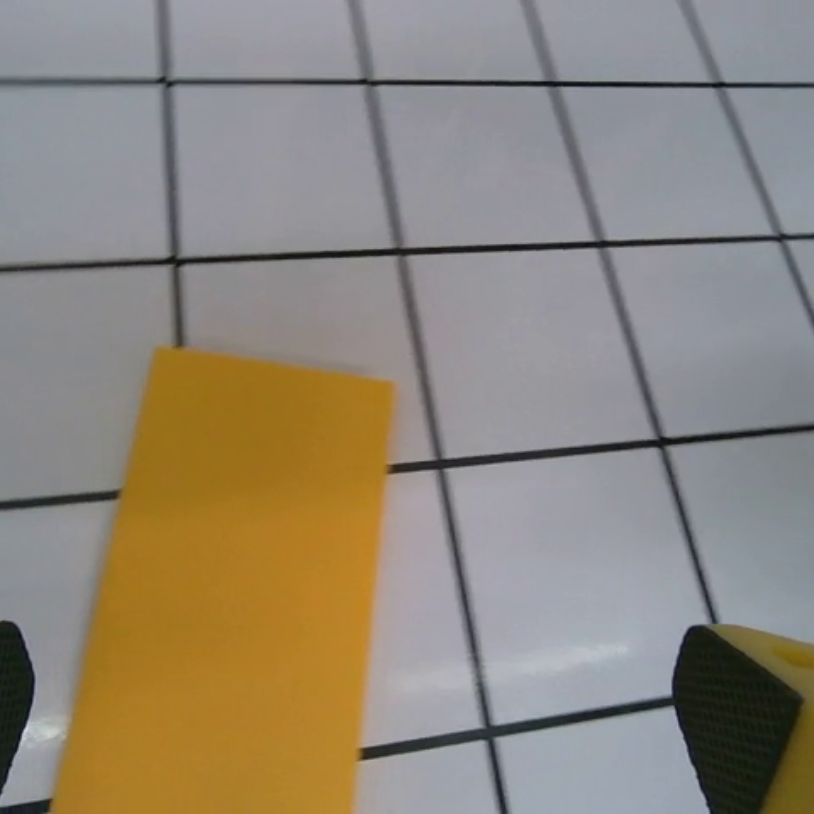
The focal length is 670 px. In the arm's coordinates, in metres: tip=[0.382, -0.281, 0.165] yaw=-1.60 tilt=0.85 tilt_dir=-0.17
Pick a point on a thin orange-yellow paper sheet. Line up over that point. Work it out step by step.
Thin orange-yellow paper sheet: pixel (219, 702)
Spot straight below the gripper: (277, 668)
Offset right in the picture ≈ -0.020 m
Offset up in the picture ≈ -0.012 m
Picture right, in the arm's axes = (cos(yaw), sin(yaw)) = (cos(-1.60), sin(-1.60)) = (-0.029, -1.000)
Picture up, in the arm's axes = (-sin(yaw), cos(yaw)) = (1.000, -0.029)
Move = offset right × picture right + offset up × picture up = -0.020 × (-0.029, -1.000) + (-0.012) × (1.000, -0.029) = (-0.011, 0.020) m
Goal = tip + move = (0.382, -0.281) + (-0.011, 0.020) = (0.371, -0.261) m
Length of the move = √((-0.011)² + 0.020²) = 0.023 m
Lined up before moving (within 0.02 m)? 0.023 ≥ 0.02, so no
